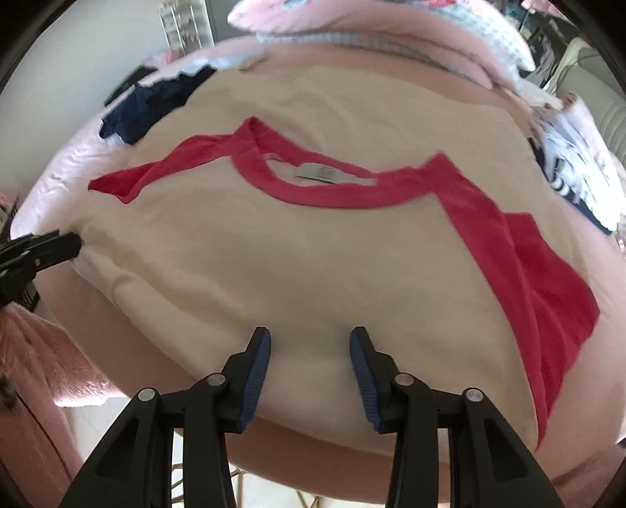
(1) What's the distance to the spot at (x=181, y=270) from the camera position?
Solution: 13.4 cm.
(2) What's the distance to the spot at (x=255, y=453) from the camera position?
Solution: 9.6 cm.
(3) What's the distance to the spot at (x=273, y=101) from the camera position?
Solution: 23.1 cm.
